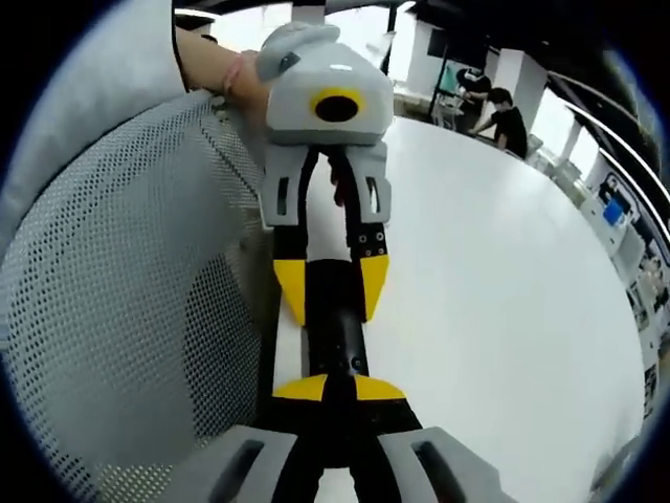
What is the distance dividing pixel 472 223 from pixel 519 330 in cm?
15.7

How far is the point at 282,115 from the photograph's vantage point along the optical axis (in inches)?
3.89

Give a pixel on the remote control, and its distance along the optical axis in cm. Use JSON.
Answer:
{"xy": [335, 330], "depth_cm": 13.8}

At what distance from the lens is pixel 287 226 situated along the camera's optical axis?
0.137 metres

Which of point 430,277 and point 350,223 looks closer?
point 350,223

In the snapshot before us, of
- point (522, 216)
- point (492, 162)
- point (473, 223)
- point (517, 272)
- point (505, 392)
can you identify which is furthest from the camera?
point (492, 162)

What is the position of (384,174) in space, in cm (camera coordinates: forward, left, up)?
(14.4, -3.5, 6.6)

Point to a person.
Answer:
[509,121]

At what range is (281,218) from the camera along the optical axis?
13.5cm

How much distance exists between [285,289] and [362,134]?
11.1cm

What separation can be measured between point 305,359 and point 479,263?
0.208m

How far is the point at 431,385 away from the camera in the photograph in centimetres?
13.3

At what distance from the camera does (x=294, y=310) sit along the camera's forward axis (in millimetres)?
148

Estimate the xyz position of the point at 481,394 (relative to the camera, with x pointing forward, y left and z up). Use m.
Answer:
(0.126, -0.115, -0.100)

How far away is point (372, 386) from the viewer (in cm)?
8.6

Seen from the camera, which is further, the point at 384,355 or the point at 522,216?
the point at 522,216

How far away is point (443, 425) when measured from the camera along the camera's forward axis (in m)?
0.113

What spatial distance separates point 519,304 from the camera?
0.180 m

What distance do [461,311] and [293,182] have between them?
0.172m
